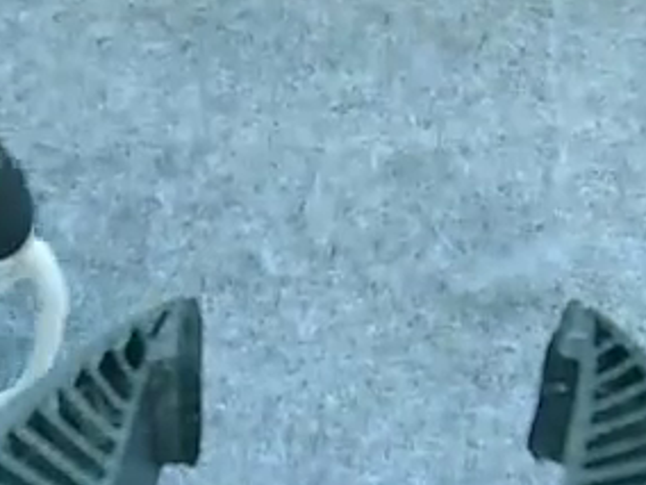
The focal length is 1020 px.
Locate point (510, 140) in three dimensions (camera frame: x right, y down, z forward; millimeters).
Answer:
(54, -29, 293)

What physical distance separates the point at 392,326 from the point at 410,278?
0.047 ft

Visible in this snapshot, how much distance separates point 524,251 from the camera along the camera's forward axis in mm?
281

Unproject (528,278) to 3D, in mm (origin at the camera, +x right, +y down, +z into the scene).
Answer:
(55, 9, 279)

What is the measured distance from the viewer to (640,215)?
0.287m

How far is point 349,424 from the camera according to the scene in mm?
262

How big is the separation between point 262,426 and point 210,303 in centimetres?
3.5

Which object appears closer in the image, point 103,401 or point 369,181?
point 103,401

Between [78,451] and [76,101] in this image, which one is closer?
[78,451]

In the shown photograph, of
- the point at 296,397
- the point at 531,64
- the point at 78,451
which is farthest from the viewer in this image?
the point at 531,64

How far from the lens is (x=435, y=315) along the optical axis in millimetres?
274

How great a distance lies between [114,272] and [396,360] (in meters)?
0.078

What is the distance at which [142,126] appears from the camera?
0.289 meters

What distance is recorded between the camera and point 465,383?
0.878 feet

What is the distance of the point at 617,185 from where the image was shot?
0.951 feet

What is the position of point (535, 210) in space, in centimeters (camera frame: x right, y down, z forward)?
(5.9, -0.9, 28.6)

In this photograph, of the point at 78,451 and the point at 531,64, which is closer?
the point at 78,451

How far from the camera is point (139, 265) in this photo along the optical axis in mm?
274

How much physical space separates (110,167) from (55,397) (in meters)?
0.179

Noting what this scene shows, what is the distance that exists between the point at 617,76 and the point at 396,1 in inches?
2.71

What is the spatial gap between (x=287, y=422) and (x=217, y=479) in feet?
0.072

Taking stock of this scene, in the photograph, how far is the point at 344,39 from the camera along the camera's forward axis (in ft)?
0.992

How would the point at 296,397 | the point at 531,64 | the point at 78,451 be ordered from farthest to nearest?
the point at 531,64
the point at 296,397
the point at 78,451
